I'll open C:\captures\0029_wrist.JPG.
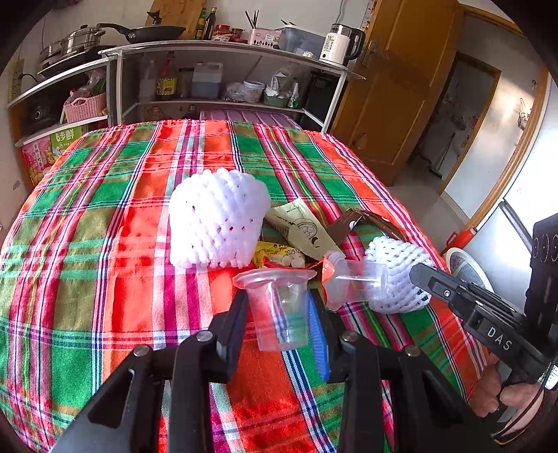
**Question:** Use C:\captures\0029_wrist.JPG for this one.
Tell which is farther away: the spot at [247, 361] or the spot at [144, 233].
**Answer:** the spot at [144, 233]

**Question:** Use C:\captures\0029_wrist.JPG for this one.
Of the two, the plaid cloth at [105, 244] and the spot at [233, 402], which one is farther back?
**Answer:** the plaid cloth at [105, 244]

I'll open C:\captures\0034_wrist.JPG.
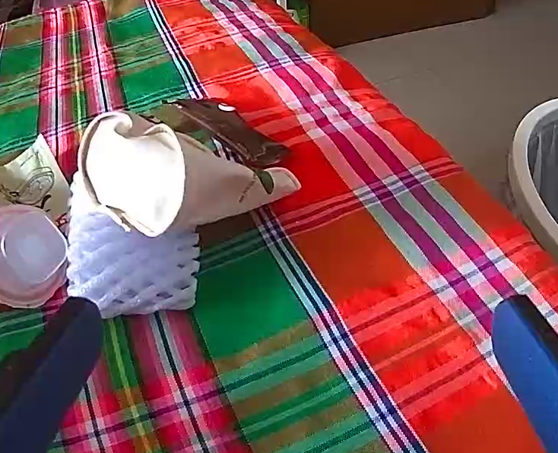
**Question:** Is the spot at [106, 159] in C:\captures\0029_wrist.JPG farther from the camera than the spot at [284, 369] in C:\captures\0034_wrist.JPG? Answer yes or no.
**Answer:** yes

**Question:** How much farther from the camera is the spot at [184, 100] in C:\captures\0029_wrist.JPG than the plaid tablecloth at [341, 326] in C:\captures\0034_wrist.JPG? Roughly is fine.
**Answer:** 27 inches

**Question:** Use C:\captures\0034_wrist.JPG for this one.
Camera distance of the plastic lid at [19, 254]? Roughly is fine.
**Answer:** ~6 inches

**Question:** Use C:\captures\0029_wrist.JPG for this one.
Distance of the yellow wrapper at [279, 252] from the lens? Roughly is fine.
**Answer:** ~6 inches

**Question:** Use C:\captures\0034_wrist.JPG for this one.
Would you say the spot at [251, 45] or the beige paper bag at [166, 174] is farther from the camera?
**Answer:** the spot at [251, 45]

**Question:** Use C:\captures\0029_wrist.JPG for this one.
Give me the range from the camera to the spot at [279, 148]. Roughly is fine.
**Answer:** ~13 inches

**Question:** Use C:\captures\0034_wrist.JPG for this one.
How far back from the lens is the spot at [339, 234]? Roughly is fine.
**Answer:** ~8 inches

